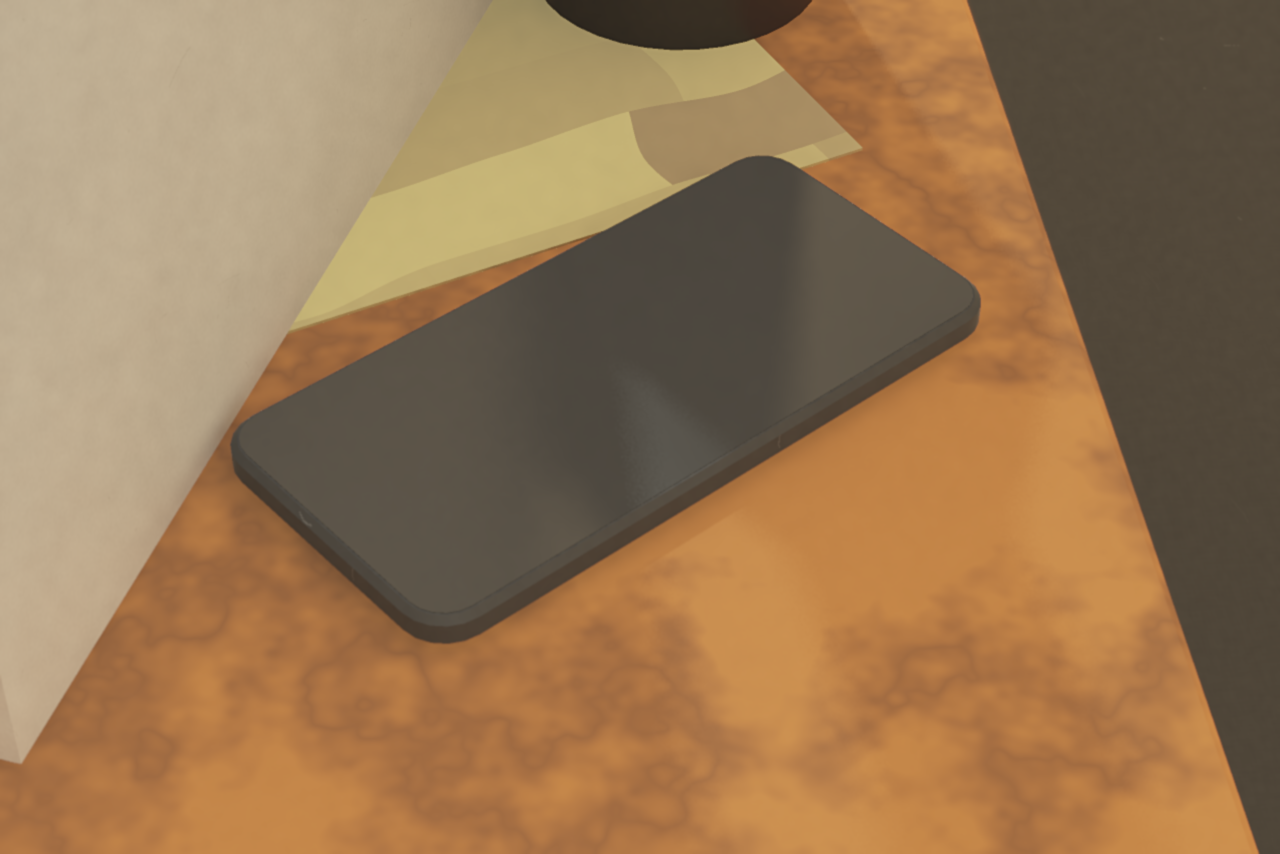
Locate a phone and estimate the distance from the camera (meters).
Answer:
(598, 394), 0.544 meters

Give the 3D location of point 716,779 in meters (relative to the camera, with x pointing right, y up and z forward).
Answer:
(0.014, -0.066, 0.479)

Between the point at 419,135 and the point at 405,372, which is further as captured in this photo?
the point at 419,135

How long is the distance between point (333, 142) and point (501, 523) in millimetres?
110

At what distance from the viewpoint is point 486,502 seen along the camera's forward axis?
0.52 meters

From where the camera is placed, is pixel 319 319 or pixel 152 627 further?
pixel 319 319

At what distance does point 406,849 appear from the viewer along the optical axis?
466mm

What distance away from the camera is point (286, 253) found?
56.1cm

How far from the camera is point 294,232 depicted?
56.3 centimetres

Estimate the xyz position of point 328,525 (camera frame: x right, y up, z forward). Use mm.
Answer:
(-62, -20, 515)

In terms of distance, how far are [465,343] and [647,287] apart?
0.144ft

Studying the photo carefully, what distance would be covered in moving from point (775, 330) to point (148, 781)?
6.71 inches

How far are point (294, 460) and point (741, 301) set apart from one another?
0.351ft

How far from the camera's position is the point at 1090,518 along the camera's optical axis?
1.742ft

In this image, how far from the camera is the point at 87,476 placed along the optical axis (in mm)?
482

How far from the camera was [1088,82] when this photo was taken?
2133 mm

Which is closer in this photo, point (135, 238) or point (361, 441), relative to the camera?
point (135, 238)

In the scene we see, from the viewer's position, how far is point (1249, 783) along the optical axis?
157.9 centimetres
